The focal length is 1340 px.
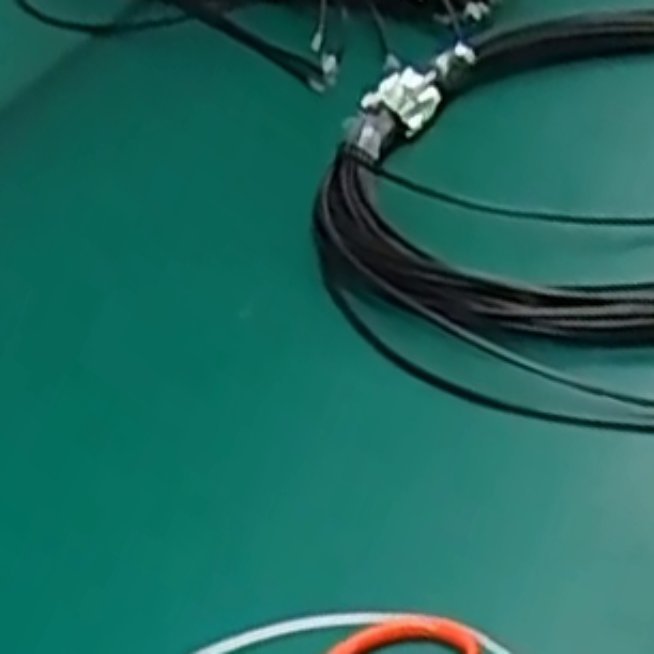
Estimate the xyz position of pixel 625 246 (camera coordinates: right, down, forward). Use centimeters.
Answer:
(15.2, -4.1, 68.8)

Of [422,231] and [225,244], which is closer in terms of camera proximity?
[422,231]

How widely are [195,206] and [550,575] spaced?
1.231 feet

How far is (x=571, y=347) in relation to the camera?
2.057 ft

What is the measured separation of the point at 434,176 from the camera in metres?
0.776

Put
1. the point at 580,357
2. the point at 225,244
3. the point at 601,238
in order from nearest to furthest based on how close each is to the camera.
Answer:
the point at 580,357 → the point at 601,238 → the point at 225,244

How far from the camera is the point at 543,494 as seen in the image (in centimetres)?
57.2

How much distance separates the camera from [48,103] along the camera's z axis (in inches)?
37.72

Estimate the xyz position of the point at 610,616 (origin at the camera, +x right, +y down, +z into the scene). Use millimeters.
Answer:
(108, 110, 506)

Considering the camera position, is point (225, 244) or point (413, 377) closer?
point (413, 377)

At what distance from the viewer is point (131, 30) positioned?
99.2 centimetres

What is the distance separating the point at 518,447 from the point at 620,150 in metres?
0.305

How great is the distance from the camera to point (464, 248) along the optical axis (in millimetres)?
683

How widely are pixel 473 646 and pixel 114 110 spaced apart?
0.559 metres

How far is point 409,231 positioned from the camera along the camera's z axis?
698mm

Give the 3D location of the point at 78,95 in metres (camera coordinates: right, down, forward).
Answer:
(-0.176, -0.163, 0.955)

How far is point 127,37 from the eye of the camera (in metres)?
0.986

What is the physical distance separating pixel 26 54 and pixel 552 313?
0.524 m

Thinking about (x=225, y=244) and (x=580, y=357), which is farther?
(x=225, y=244)

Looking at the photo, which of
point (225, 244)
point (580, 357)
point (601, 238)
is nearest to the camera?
point (580, 357)

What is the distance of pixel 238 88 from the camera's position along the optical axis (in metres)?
0.905

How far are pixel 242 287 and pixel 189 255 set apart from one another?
6.5cm

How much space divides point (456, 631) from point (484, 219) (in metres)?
0.268
